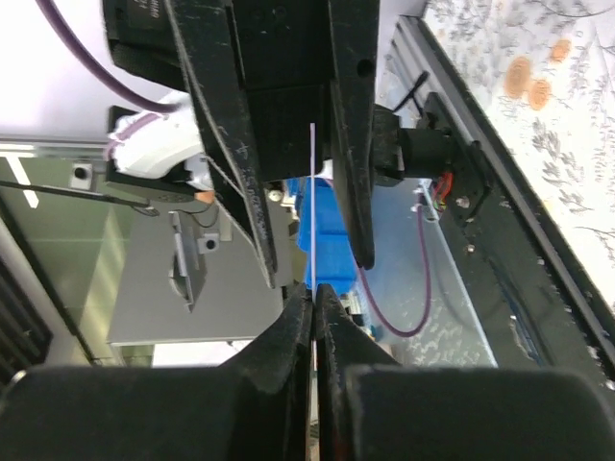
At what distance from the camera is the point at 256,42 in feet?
0.59

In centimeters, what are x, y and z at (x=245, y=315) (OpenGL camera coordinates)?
(-35.5, -48.9, -239.4)

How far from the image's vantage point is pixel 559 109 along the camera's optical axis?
1.159 feet

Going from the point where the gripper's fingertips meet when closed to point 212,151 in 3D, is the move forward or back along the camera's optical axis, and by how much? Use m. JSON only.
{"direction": "forward", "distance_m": 0.051}

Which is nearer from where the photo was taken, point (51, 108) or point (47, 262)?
point (51, 108)

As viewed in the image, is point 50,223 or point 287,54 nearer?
point 287,54

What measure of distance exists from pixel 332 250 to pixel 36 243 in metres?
3.54

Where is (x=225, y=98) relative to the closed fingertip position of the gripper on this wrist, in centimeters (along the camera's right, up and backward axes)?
(-3.6, 7.2, -1.7)

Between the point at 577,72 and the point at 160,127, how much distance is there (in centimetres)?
36.8

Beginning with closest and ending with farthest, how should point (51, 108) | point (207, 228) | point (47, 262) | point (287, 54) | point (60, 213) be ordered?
point (287, 54) → point (51, 108) → point (207, 228) → point (60, 213) → point (47, 262)

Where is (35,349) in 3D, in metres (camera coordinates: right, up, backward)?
(-2.565, -1.119, -3.931)

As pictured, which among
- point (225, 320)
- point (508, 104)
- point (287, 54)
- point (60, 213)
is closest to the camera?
point (287, 54)

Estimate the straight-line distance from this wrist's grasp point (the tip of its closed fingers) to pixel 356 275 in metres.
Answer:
0.78

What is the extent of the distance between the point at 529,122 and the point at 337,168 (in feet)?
0.99

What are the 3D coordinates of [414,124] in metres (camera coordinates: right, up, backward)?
(0.166, 0.164, -0.640)

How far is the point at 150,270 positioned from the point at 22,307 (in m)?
2.16

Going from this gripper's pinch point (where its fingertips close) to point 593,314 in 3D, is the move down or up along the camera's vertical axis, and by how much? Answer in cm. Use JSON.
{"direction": "down", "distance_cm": 4.6}

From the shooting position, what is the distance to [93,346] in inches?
175.96

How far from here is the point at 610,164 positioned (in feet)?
1.00

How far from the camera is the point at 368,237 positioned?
0.16 meters

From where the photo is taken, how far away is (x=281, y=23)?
0.18 m

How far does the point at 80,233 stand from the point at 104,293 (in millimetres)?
811

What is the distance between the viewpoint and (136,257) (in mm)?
2405

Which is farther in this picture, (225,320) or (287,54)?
(225,320)

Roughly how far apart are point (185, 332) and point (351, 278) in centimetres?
161.1

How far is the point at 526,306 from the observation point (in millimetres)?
394

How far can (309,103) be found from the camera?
0.657ft
